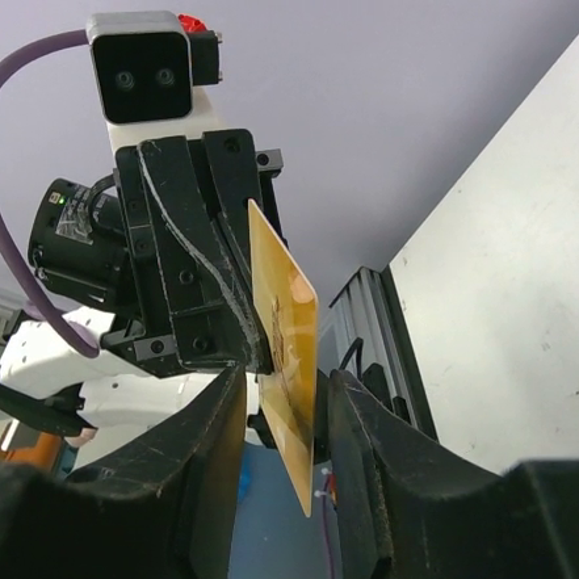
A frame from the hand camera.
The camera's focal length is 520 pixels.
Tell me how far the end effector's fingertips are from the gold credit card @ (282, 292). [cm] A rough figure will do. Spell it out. Three centimetres.
